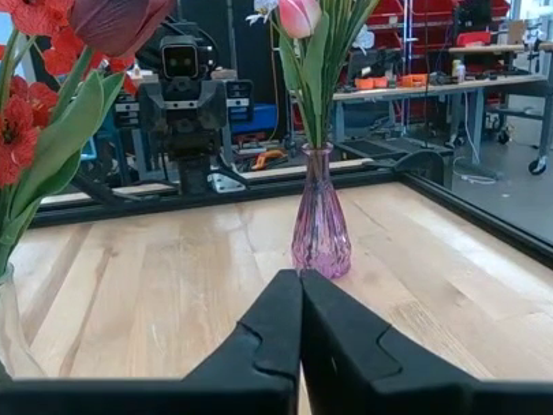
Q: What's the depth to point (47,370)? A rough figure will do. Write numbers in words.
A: Thirty-six centimetres
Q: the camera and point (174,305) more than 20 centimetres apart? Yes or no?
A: Yes
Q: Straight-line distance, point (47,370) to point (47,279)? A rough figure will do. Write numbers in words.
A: Nineteen centimetres
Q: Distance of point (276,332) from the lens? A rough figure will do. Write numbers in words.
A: Seven centimetres
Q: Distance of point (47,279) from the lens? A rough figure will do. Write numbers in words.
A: Fifty-three centimetres
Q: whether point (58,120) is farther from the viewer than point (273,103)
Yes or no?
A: No
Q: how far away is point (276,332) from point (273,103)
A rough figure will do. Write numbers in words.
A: Four hundred fifty-two centimetres
